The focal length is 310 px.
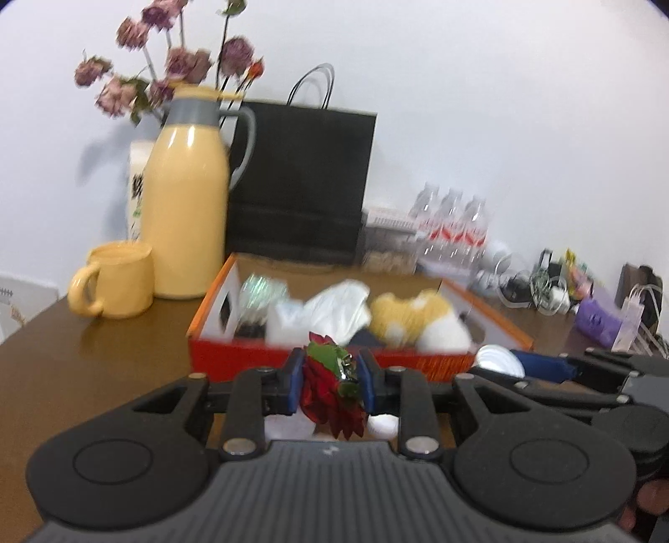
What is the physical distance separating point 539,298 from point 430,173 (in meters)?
0.424

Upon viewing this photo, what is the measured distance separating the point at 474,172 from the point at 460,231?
0.524 feet

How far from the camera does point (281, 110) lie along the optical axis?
509 mm

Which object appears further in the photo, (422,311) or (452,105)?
(452,105)

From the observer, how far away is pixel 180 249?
0.407m

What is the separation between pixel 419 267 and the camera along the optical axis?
62.7cm

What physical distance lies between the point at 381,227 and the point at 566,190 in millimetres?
636

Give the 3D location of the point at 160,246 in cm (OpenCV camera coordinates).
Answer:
(-24.4, -4.5, 39.6)

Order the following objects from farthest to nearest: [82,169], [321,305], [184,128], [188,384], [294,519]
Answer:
[82,169] > [184,128] > [321,305] > [188,384] > [294,519]

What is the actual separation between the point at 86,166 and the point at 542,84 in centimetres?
123.5

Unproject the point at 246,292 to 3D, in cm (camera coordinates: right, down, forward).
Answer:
(-10.8, 1.8, 38.5)

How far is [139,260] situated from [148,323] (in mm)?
82

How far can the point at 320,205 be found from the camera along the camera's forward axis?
558mm

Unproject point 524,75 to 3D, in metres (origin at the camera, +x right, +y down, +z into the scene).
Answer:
(0.517, -0.544, 0.584)

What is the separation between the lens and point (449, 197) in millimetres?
666

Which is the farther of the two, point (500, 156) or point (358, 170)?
point (500, 156)

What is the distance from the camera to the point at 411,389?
0.292 feet

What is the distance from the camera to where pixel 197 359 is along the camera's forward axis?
218 millimetres

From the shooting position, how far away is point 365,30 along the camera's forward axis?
0.542 metres

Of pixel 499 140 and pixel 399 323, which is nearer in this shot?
pixel 399 323

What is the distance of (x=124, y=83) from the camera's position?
0.358 meters

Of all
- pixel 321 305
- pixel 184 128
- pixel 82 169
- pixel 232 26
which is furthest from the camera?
pixel 82 169

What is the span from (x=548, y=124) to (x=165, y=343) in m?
0.988
